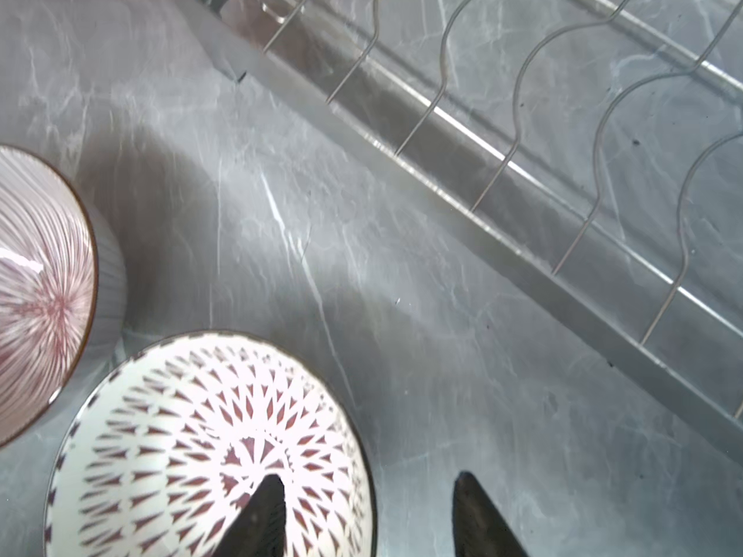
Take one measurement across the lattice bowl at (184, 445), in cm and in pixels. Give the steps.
Actual span: about 11.4 cm
Edges: (51, 480), (370, 480)
Span in the image = 370 - 51 = 319 px
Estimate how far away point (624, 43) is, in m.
0.214
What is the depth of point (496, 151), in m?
0.208
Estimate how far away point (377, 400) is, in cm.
19.0
